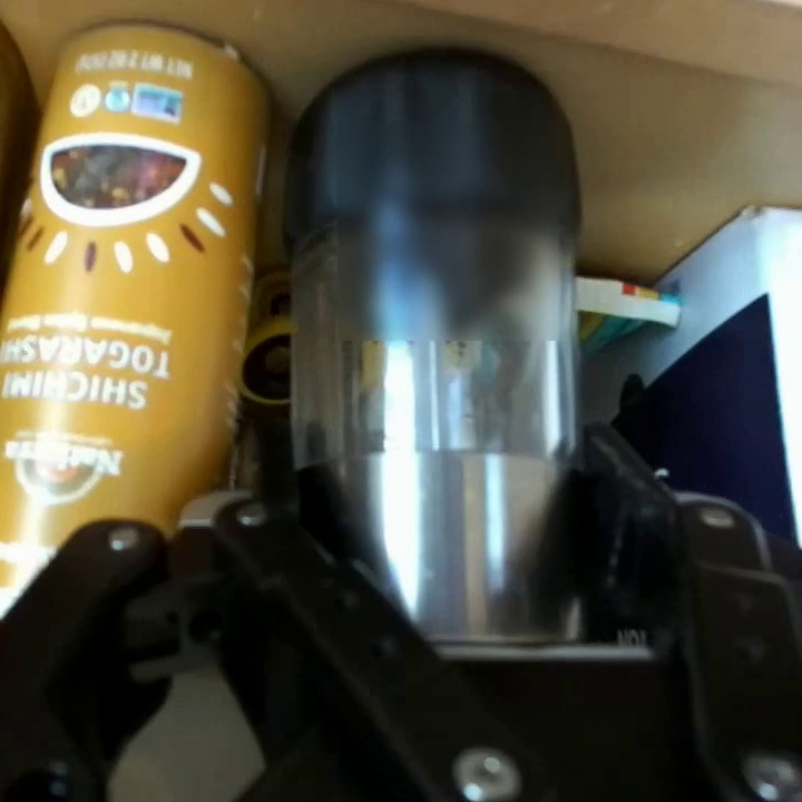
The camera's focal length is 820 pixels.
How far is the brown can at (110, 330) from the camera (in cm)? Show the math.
True size ≈ 4.3 cm
Opposite edges: (3, 307), (240, 358)
Apparent size = sqrt((240 - 3)^2 + (358 - 307)^2) = 242 px
Depth = focal length * true size / apparent size = 820 * 4.3 / 242 = 14.6 cm
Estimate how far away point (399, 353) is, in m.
0.13
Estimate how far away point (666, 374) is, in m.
0.24
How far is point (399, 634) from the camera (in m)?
0.09
